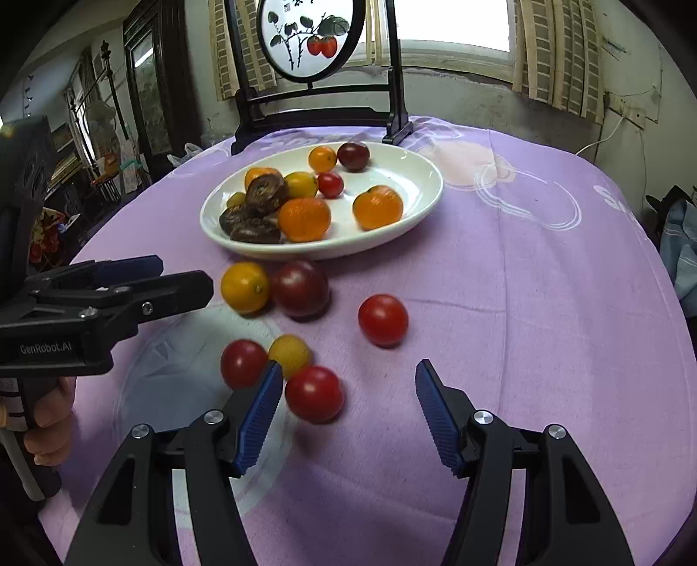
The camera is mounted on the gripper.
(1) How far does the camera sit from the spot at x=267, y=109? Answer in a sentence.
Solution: It's 108.2 centimeters away.
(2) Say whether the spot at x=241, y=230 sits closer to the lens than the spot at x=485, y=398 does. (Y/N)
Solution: N.
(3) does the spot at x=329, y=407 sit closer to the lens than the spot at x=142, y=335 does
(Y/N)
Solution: Y.
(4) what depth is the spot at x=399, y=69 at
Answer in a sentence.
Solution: The camera is 32.2 centimeters from the spot at x=399, y=69.
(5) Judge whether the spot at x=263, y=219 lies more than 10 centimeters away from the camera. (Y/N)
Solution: Y.
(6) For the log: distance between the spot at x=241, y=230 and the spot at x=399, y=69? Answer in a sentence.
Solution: They're about 38.5 centimeters apart.
